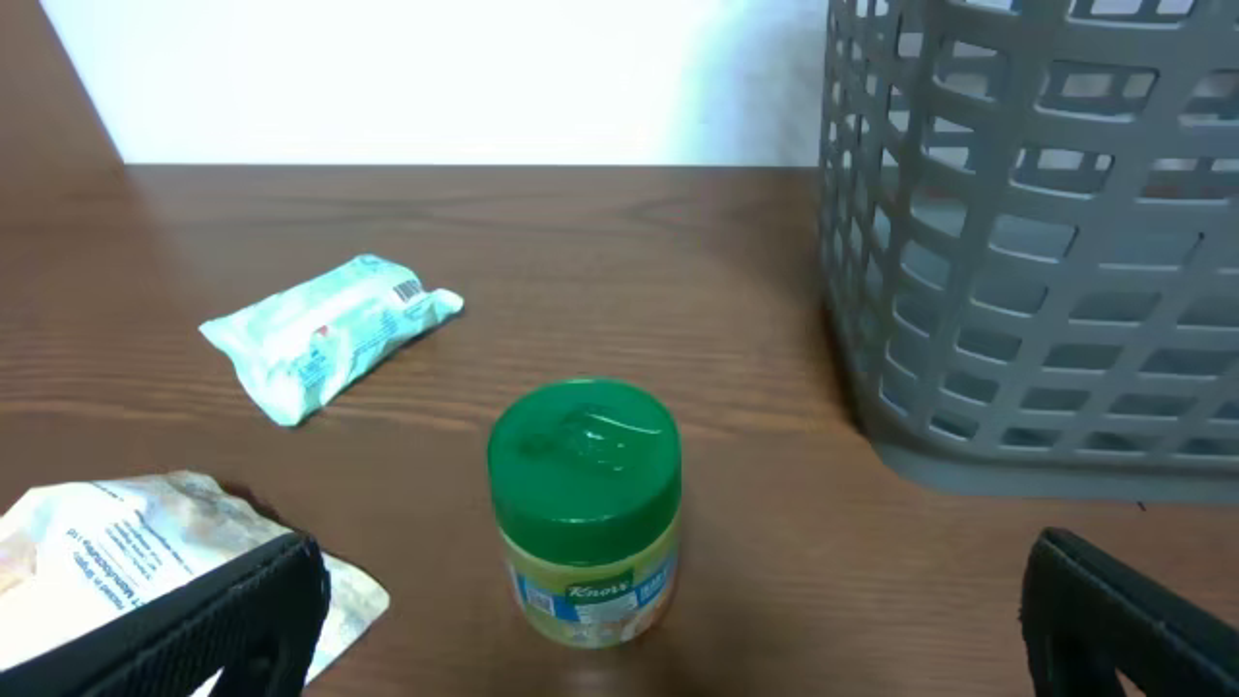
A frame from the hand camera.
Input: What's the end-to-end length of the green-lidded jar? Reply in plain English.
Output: Somewhere around 9.9 cm.
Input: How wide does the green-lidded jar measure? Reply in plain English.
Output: I'd say 6.2 cm.
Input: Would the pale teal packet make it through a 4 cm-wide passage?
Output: No.
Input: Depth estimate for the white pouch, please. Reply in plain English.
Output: The white pouch sits about 22.0 cm away.
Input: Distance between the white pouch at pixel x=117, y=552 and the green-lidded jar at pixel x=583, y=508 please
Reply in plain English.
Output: approx 17.1 cm
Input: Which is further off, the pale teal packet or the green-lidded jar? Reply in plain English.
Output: The pale teal packet sits farther back.
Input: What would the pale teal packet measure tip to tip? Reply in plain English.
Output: 11.0 cm or so.
